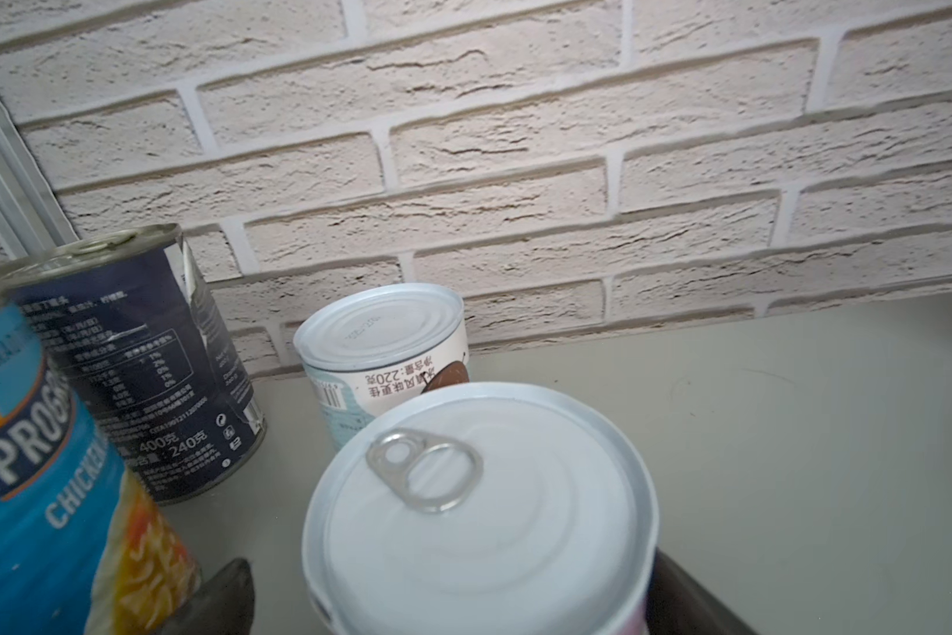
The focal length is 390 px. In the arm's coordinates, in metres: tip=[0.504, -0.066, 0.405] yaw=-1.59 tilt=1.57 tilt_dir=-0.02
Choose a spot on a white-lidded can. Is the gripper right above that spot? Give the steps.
White-lidded can: pixel (480, 525)
Where the gripper would land: (445, 577)
Offset right in the picture ≈ 0.011 m
Offset up in the picture ≈ -0.002 m
Picture right, in the arm's axes = (cos(yaw), sin(yaw)) = (cos(-1.59), sin(-1.59)) = (-0.019, -1.000)
Picture up, in the arm's axes = (-sin(yaw), cos(yaw)) = (1.000, -0.019)
Move = offset right · picture right + offset up · picture up = 0.011 · (-0.019, -1.000) + (-0.002) · (1.000, -0.019) = (-0.002, -0.011) m
Target = tip + move = (0.504, -0.066) + (-0.002, -0.011) = (0.502, -0.077) m
Distance to move = √((-0.002)² + (-0.011)²) = 0.011 m
Lined up (within 0.02 m)? 0.011 < 0.02, so yes
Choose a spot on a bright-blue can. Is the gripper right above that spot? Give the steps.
Bright-blue can: pixel (49, 566)
Where the gripper would land: (445, 577)
Offset right in the picture ≈ -0.091 m
Offset up in the picture ≈ 0.001 m
Picture right, in the arm's axes = (cos(yaw), sin(yaw)) = (cos(-1.59), sin(-1.59)) = (-0.019, -1.000)
Picture up, in the arm's axes = (-sin(yaw), cos(yaw)) = (1.000, -0.019)
Move = offset right · picture right + offset up · picture up = -0.091 · (-0.019, -1.000) + 0.001 · (1.000, -0.019) = (0.003, 0.091) m
Target = tip + move = (0.504, -0.066) + (0.003, 0.091) = (0.507, 0.025) m
Distance to move = √(0.003² + 0.091²) = 0.091 m
Lined up (within 0.02 m)? 0.091 ≥ 0.02, so no
